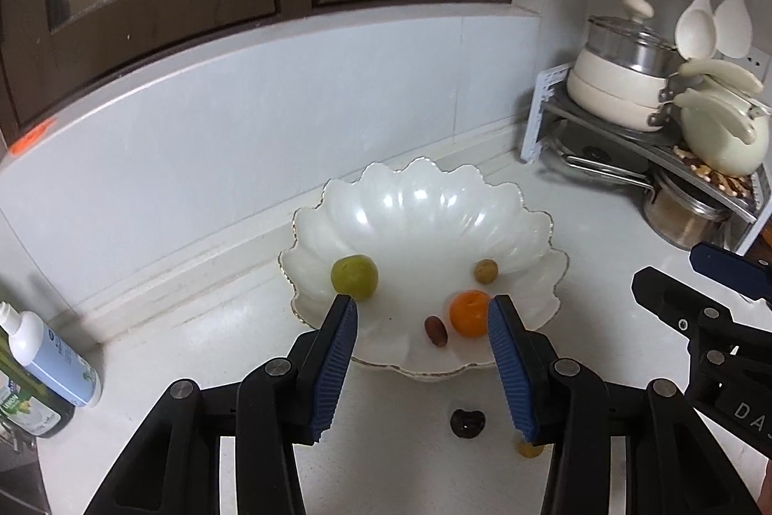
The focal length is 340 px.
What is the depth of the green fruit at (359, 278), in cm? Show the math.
Physical span ≈ 4.8 cm
Edge pixels: (332, 267), (377, 285)
Span in the image = √((377 - 332)² + (285 - 267)²) = 48 px
Depth = focal length × physical span / span in the image = 340 × 4.8 / 48 = 34.0 cm
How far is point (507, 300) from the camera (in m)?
0.114
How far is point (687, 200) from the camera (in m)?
0.377
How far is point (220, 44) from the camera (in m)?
0.267
